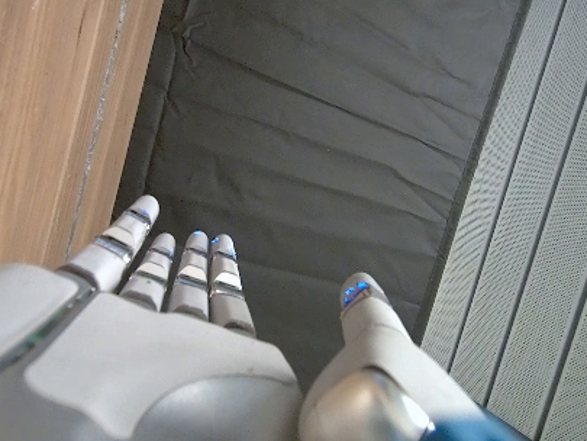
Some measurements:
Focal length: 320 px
<question>Can you tell if point (558, 3) is closer to the camera than point (84, 10)? Answer yes or no.</question>
<answer>no</answer>
<question>What depth does the camera see point (9, 238) at? I need it in mm. Write numbers in words.</question>
<answer>two hundred thirty-two millimetres</answer>
<question>From this vantage point, how far off is point (286, 13)? I need it in mm. Write numbers in words.</question>
<answer>seven hundred thirty-two millimetres</answer>
